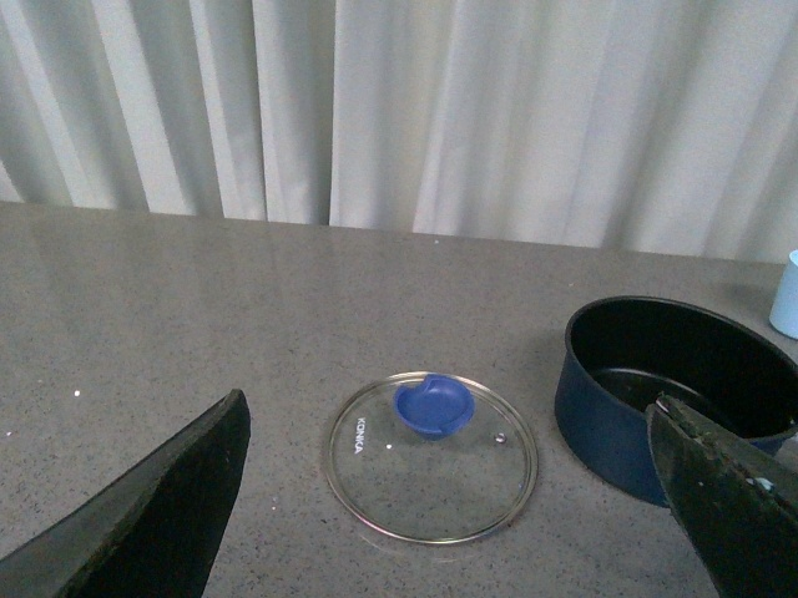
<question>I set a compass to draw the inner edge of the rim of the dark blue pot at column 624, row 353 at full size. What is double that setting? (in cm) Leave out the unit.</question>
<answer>15.4</answer>
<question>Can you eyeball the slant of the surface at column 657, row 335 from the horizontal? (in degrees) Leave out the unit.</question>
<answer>88</answer>
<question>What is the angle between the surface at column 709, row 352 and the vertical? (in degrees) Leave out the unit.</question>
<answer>3</answer>
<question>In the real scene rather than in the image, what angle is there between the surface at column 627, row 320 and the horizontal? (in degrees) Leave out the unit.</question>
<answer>88</answer>
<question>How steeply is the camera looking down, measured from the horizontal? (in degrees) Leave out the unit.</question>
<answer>31</answer>
